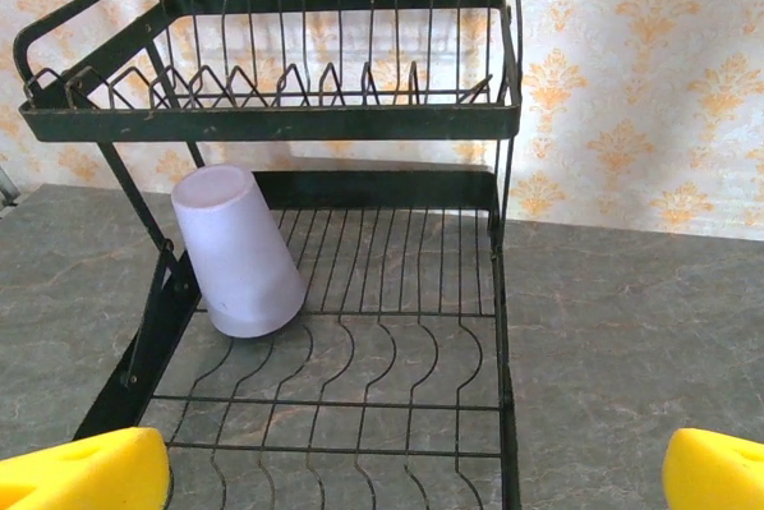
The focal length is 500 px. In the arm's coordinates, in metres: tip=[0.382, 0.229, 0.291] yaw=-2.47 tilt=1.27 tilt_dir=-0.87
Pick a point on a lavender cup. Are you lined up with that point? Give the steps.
Lavender cup: at (236, 257)
Going straight down, the gripper lands: below the image
Error right in the image ≈ -0.151 m
Error up in the image ≈ 0.241 m
Image right, in the arm's axes = (cos(yaw), sin(yaw)) = (cos(-2.47), sin(-2.47)) = (-0.783, -0.622)
Image up, in the arm's axes = (-sin(yaw), cos(yaw)) = (0.622, -0.783)
Move = error right * image right + error up * image up = -0.151 * (-0.783, -0.622) + 0.241 * (0.622, -0.783) = (0.268, -0.095) m
New position = tip + move = (0.382, 0.229) + (0.268, -0.095) = (0.650, 0.134) m
Distance to move = sqrt(0.268^2 + (-0.095)^2) = 0.284 m
Lined up (within 0.02 m)? 0.284 >= 0.02, so no
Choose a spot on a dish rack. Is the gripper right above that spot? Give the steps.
Dish rack: at (501, 347)
Going straight down, the gripper lands: below the image
Error right in the image ≈ 0.045 m
Error up in the image ≈ 0.177 m
Image right, in the arm's axes = (cos(yaw), sin(yaw)) = (cos(-2.47), sin(-2.47)) = (-0.783, -0.622)
Image up, in the arm's axes = (-sin(yaw), cos(yaw)) = (0.622, -0.783)
Move = error right * image right + error up * image up = 0.045 * (-0.783, -0.622) + 0.177 * (0.622, -0.783) = (0.075, -0.167) m
New position = tip + move = (0.382, 0.229) + (0.075, -0.167) = (0.457, 0.062) m
Distance to move = sqrt(0.075^2 + (-0.167)^2) = 0.183 m
Lined up (within 0.02 m)? 0.183 >= 0.02, so no
